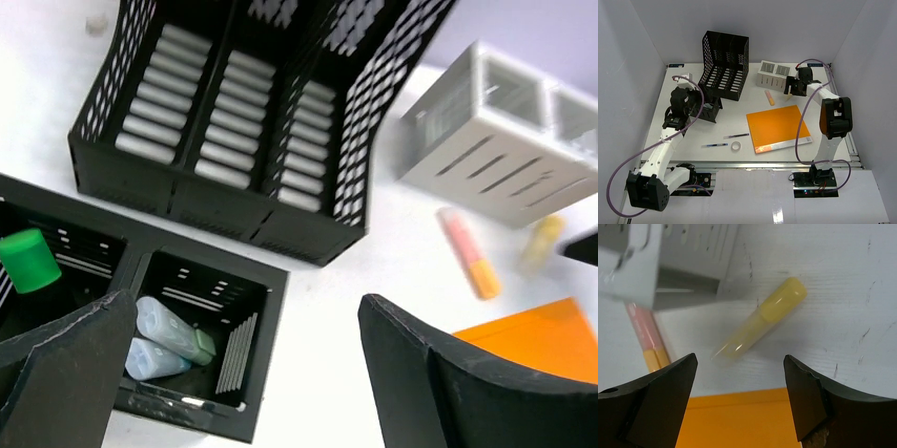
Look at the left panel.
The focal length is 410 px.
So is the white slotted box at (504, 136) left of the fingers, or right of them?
right
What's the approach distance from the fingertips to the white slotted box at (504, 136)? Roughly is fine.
28cm
